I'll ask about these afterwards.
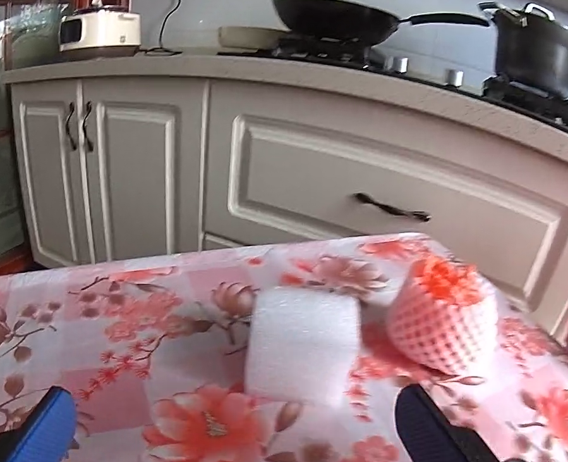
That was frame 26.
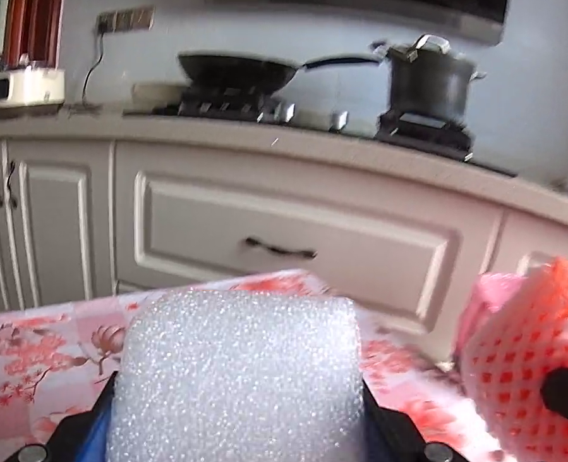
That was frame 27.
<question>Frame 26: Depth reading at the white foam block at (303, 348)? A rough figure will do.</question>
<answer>approximately 9 inches</answer>
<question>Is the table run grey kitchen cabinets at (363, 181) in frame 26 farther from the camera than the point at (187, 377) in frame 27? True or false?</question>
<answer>true</answer>
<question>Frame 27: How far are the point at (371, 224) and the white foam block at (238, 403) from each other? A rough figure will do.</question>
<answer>approximately 23 inches</answer>
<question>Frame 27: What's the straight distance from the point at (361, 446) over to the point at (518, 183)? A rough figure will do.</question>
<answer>approximately 24 inches</answer>
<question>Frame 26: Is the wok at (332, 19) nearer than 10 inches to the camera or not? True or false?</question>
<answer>false</answer>
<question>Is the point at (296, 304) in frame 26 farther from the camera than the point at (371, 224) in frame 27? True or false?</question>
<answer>false</answer>
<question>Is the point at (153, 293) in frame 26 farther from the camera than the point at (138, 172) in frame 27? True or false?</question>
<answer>false</answer>
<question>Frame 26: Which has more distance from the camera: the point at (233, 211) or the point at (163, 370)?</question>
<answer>the point at (233, 211)</answer>
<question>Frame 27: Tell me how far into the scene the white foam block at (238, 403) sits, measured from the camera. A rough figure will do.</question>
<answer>approximately 4 inches</answer>
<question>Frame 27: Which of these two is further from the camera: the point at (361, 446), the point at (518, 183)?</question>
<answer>the point at (518, 183)</answer>
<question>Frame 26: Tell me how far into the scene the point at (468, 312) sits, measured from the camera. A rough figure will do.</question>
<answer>approximately 10 inches</answer>
